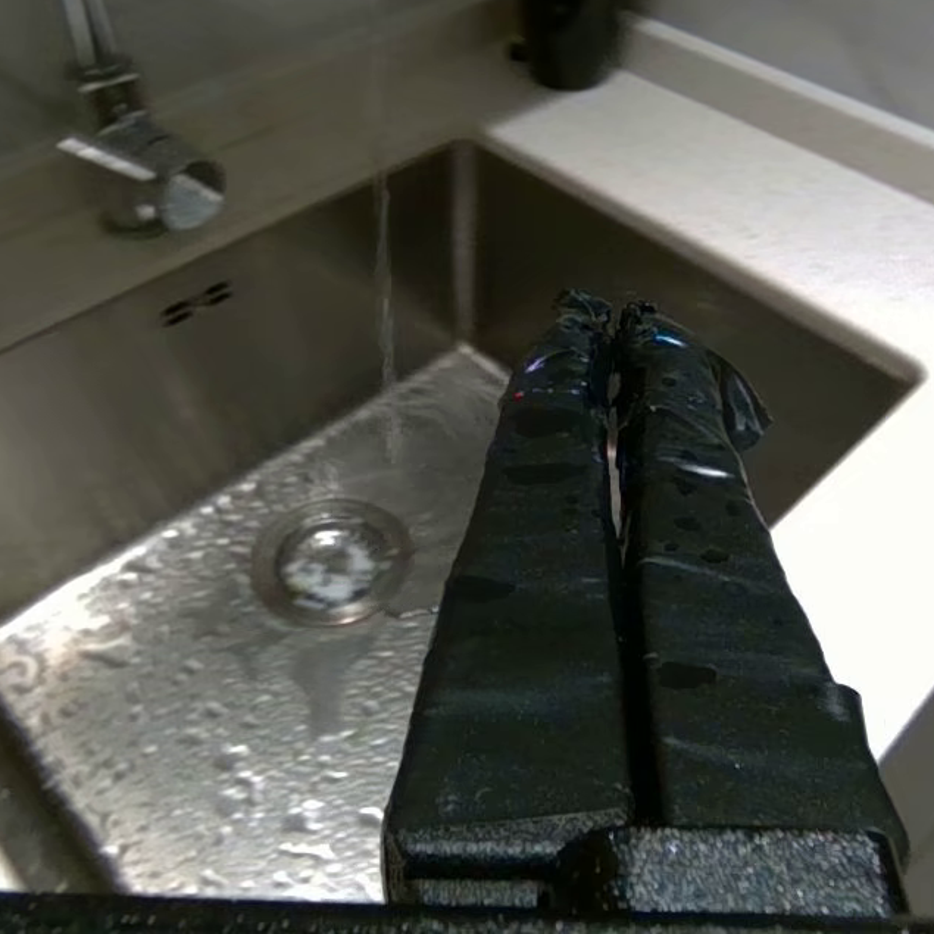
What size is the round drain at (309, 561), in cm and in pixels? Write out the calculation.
Actual span ≈ 11.2 cm
Endpoints: (255, 561), (408, 561)
Span in the image = 408 - 255 = 153 px
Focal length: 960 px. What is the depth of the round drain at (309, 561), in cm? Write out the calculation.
Distance = focal length × actual span / span in the image = 960 × 11.2 / 153 = 70.3 cm
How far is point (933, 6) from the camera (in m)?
0.62
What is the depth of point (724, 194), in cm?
67.7
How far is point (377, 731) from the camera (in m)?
0.62
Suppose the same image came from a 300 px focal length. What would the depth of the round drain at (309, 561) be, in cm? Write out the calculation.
Distance = focal length × actual span / span in the image = 300 × 11.2 / 153 = 22.0 cm
